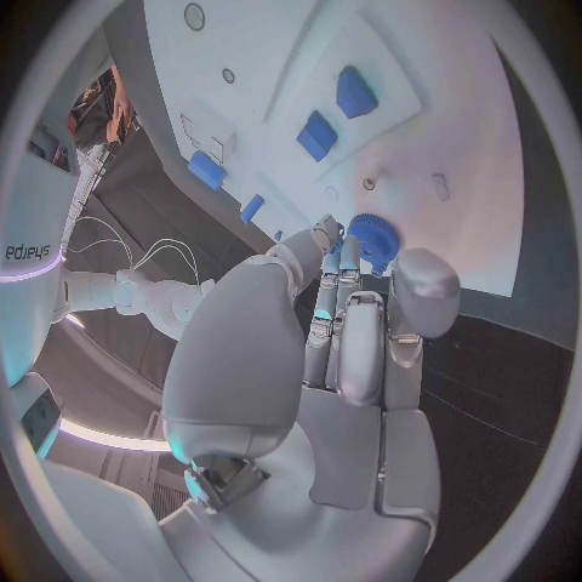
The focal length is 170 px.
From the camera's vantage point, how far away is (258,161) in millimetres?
175

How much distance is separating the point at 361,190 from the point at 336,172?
0.026m

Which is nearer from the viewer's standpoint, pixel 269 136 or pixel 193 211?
pixel 269 136

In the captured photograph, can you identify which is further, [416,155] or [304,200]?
[304,200]

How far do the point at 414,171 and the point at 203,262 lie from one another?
4.626 ft

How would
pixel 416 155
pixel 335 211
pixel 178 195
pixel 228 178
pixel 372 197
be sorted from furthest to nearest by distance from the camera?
pixel 178 195, pixel 228 178, pixel 335 211, pixel 372 197, pixel 416 155

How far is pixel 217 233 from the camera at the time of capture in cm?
127.4

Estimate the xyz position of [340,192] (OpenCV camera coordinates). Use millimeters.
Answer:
(44, -77, 143)

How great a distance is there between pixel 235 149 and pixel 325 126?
14.5cm

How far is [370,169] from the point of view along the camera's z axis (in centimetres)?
10.5

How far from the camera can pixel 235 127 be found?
140 millimetres

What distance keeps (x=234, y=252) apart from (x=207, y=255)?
0.746ft

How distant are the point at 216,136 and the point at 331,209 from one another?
0.148m

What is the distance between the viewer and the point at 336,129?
0.291ft

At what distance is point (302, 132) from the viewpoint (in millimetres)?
88

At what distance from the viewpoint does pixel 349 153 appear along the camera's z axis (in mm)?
98

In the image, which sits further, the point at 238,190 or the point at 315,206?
the point at 238,190

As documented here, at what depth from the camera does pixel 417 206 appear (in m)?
0.103

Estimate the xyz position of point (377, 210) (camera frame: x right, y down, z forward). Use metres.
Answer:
(0.077, -0.060, 0.133)

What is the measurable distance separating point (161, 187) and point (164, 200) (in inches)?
3.89

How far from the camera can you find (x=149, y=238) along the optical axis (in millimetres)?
978

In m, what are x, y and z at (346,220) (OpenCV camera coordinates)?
(0.058, -0.064, 0.171)

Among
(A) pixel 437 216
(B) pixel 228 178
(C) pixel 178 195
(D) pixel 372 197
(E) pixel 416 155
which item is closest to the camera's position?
(E) pixel 416 155
